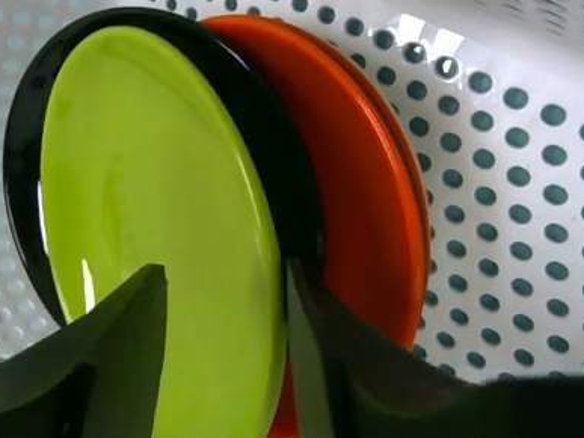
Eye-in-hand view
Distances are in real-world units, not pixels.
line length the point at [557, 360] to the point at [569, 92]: 85 millimeters
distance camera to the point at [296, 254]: 163 millimeters
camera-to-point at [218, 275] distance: 176 millimeters
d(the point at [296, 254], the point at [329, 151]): 34 millimeters
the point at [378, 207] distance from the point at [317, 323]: 76 millimeters
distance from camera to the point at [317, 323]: 102 millimeters
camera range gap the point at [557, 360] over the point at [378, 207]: 26 millimeters
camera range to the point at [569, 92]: 179 millimeters
